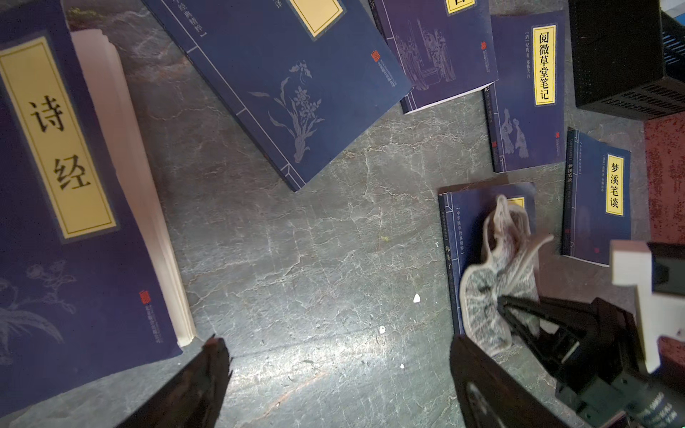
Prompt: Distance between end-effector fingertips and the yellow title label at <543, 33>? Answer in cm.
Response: Estimated at 44.3 cm.

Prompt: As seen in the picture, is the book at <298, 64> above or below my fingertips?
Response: In the picture, the book at <298, 64> is above the fingertips.

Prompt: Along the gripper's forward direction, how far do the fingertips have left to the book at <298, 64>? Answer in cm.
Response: The book at <298, 64> is 16.1 cm ahead.

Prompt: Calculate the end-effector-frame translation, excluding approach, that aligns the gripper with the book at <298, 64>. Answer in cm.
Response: It needs 3.3 cm to the left and 10.0 cm up.

